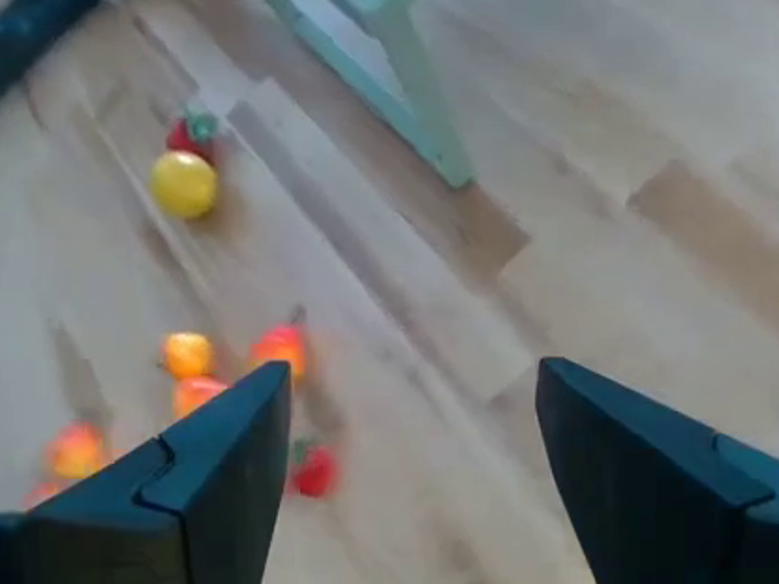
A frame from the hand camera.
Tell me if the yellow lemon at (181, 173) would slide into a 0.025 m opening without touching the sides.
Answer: no
